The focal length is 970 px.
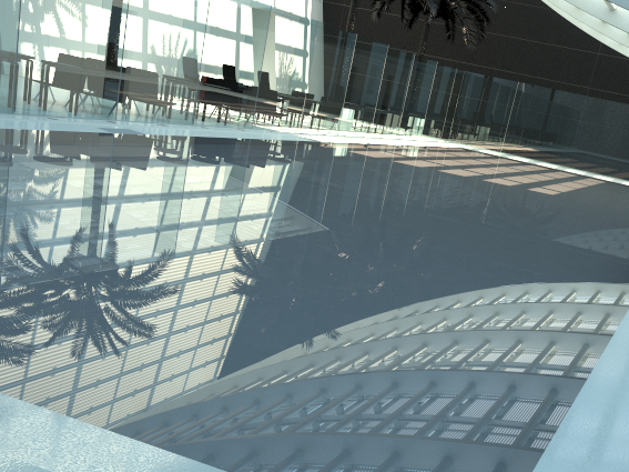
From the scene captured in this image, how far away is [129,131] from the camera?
56.2 feet

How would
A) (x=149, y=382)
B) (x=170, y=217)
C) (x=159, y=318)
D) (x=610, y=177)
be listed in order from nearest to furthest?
(x=149, y=382), (x=159, y=318), (x=170, y=217), (x=610, y=177)

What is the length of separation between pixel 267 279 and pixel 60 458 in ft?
13.5

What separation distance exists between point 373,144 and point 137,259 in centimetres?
2119

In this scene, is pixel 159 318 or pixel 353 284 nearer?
pixel 159 318

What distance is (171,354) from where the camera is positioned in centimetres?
518

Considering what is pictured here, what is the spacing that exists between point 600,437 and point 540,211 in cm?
1350

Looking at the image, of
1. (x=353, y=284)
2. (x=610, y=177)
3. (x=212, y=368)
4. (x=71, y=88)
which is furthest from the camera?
(x=610, y=177)

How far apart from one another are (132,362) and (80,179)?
20.2ft

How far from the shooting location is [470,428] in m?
4.92

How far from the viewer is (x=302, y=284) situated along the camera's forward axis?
25.1 feet

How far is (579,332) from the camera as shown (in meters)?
7.96

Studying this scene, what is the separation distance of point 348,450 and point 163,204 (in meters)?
6.28

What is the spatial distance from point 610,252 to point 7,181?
846 cm

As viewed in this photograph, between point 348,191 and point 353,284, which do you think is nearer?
point 353,284

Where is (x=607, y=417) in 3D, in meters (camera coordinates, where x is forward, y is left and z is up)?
(5.59, -1.72, -1.04)

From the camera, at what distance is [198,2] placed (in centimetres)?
2014

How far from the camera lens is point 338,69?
1091 inches

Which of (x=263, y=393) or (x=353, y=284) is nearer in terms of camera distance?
(x=263, y=393)

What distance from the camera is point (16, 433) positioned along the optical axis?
3.71 meters

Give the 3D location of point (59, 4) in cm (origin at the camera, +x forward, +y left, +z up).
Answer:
(1624, 394, 345)

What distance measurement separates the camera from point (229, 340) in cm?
568

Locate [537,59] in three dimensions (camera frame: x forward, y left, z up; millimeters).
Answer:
(40252, -8707, 6666)
